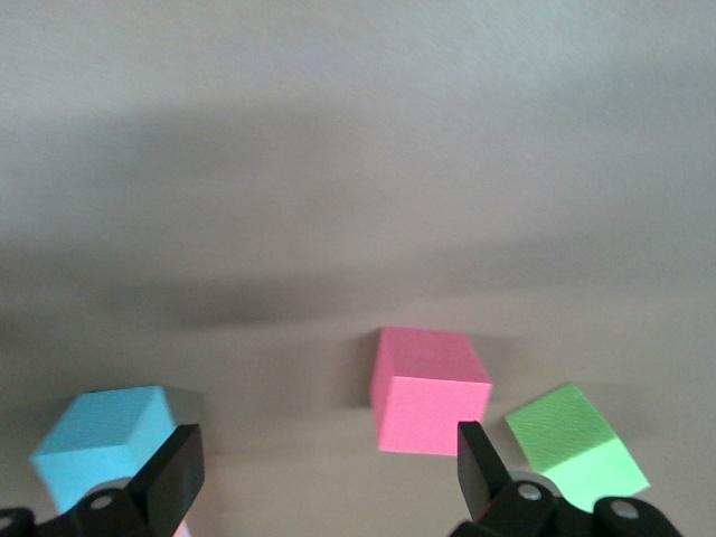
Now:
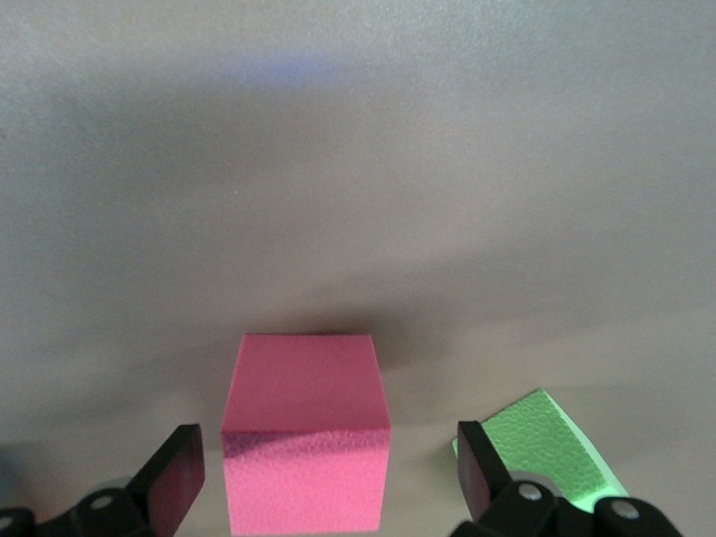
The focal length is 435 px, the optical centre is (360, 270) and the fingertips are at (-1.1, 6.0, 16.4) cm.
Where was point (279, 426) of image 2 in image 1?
[423, 375]
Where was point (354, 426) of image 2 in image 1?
[468, 379]
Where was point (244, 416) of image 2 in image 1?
[400, 367]
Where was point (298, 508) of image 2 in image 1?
[425, 433]
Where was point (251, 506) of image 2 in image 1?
[397, 429]
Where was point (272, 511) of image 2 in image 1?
[410, 434]
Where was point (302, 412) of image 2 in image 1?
[435, 369]
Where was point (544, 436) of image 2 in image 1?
[574, 412]
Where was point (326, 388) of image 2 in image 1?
[445, 359]
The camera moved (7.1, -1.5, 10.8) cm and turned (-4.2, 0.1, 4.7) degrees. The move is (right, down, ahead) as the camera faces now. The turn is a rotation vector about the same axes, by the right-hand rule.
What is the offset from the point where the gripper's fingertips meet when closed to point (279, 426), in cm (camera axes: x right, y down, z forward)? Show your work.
Match in image 1: (423, 375)
Lens distortion: small
Without the rotation = (423, 375) rotated by (4.2, -0.1, -4.7) degrees = (428, 336)
Shift in x = 428 − 279 = 149 px
Pixels from centre = 428 − 360 = 68 px
Depth = (focal length × move right − pixels from centre × move ahead) ÷ shift = (435 × 7.1 − 68 × 10.8) ÷ 149 = (3088.5 − 734.4) ÷ 149 = 2354.1 ÷ 149 = 15.8 cm
Right of the camera = (x − centre x) × depth ÷ focal length = (279 − 360) × 15.8 ÷ 435 = -2.9 cm
Down from the camera = (y − centre y) × depth ÷ focal length = (426 − 270) × 15.8 ÷ 435 = 5.7 cm
Offset = (right, down, depth) − fingertips = (-2.9, 5.7, 15.8) − (-1.1, 6.0, 16.4) = (-1.8, -0.3, -0.6) cm
Between the fingers? yes
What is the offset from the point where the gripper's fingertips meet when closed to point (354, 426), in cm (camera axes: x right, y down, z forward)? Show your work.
Match in image 1: (468, 379)
Lens distortion: small
Without the rotation = (468, 379) rotated by (4.2, -0.1, -4.7) degrees = (473, 337)
Shift in x = 473 − 354 = 119 px
Pixels from centre = 473 − 360 = 113 px
Depth = (focal length × move right − pixels from centre × move ahead) ÷ shift = (435 × 7.1 − 113 × 10.8) ÷ 119 = (3088.5 − 1220.4) ÷ 119 = 1868.1 ÷ 119 = 15.7 cm
Right of the camera = (x − centre x) × depth ÷ focal length = (354 − 360) × 15.7 ÷ 435 = -0.2 cm
Down from the camera = (y − centre y) × depth ÷ focal length = (426 − 270) × 15.7 ÷ 435 = 5.6 cm
Offset = (right, down, depth) − fingertips = (-0.2, 5.6, 15.7) − (-1.1, 6.0, 16.4) = (0.9, -0.4, -0.7) cm
Between the fingers? yes
